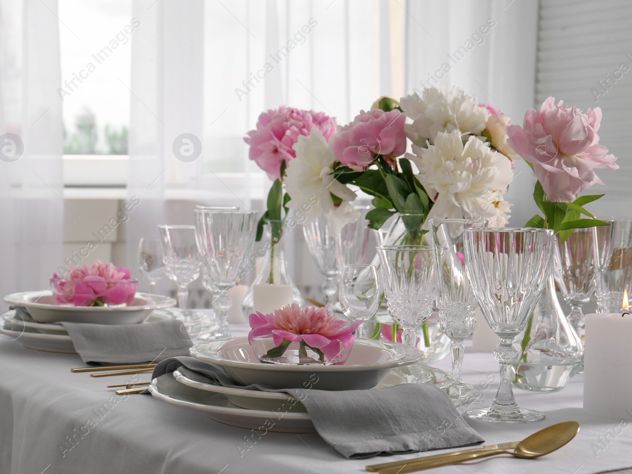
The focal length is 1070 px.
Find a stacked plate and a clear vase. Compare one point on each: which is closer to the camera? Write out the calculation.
Stacked plate: pixel (304, 377), depth ≈ 95.6 cm
Clear vase: pixel (374, 326), depth ≈ 127.4 cm
Depths: 95.6 < 127.4
Answer: stacked plate
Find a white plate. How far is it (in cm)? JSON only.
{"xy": [282, 397], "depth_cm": 91.5}
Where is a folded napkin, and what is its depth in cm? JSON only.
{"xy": [366, 413], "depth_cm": 89.8}
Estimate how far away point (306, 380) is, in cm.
95.9
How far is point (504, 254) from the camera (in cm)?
95.8
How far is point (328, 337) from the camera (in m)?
1.003
